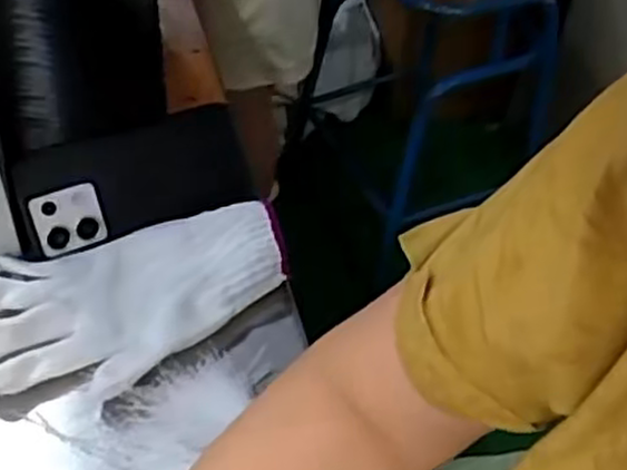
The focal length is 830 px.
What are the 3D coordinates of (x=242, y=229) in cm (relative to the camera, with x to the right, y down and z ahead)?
(-4.9, -0.3, 57.2)

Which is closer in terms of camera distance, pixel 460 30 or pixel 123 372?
pixel 123 372

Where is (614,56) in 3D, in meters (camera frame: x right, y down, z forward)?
(0.468, -0.278, 1.301)

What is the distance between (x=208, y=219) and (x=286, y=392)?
227 mm

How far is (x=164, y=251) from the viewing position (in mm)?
580

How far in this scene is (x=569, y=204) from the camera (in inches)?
10.98

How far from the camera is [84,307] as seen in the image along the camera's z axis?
0.545 metres

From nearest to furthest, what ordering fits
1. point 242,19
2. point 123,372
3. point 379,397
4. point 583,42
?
point 379,397, point 123,372, point 242,19, point 583,42

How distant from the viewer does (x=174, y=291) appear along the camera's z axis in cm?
55.8

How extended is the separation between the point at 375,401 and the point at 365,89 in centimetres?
137.3

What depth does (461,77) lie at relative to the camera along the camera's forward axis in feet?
4.042

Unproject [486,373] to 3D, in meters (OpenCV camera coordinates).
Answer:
(0.066, 0.053, 0.318)

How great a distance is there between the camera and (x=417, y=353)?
13.22 inches

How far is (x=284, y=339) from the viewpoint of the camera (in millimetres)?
593

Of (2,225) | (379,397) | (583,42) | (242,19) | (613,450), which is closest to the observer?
(613,450)

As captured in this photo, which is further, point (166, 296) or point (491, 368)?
point (166, 296)

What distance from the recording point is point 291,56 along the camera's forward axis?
1208 mm

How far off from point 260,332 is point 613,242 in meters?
0.351

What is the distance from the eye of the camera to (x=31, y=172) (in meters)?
0.563

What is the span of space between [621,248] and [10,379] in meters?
0.379

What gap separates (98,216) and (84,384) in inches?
4.93

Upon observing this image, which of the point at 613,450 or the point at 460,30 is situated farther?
the point at 460,30

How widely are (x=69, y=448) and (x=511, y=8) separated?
0.930m
